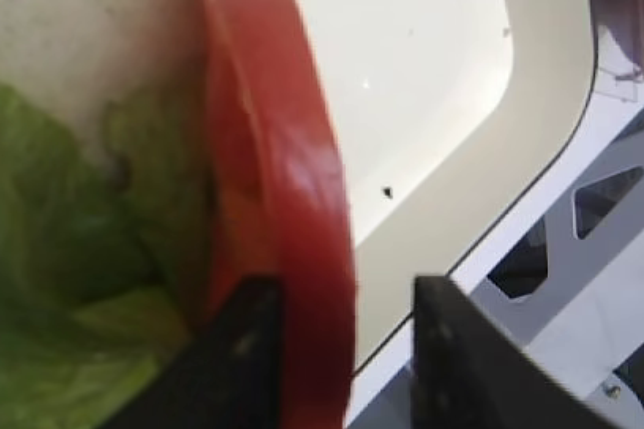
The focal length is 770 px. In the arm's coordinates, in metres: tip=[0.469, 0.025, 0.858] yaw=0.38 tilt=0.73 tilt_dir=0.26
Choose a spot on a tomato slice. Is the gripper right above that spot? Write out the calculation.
Tomato slice: pixel (281, 188)
Where the gripper would land: (237, 251)
Error right in the image: about -0.008 m (measured in the arm's xy plane; from this camera angle, the point appears right of the landing spot)
Error up in the image: about 0.027 m
Image right, in the arm's axes = (cos(yaw), sin(yaw)) = (cos(0.38), sin(0.38)) = (0.929, 0.371)
Image up, in the arm's axes = (-sin(yaw), cos(yaw)) = (-0.371, 0.929)
Move = error right * image right + error up * image up = -0.008 * (0.929, 0.371) + 0.027 * (-0.371, 0.929) = (-0.017, 0.022) m
Goal = tip + move = (0.469, 0.025) + (-0.017, 0.022) = (0.452, 0.047) m
Distance to move = sqrt((-0.017)^2 + 0.022^2) = 0.028 m
Lined up (within 0.02 m)? 0.028 >= 0.02, so no
